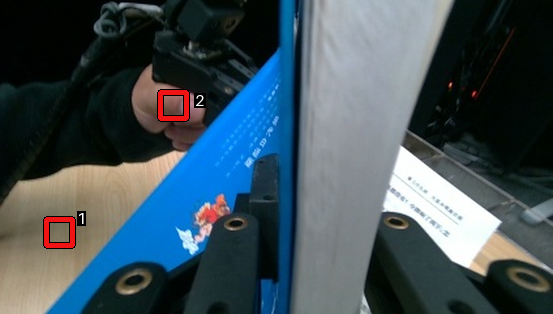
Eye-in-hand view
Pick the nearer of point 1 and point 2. Point 2 is closer.
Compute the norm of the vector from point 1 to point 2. It comes to 260 millimeters.
